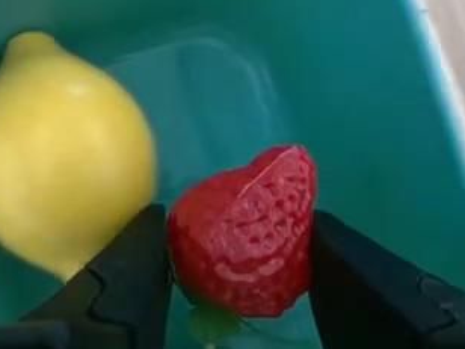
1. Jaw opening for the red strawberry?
0.028 metres.
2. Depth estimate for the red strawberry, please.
0.094 metres.
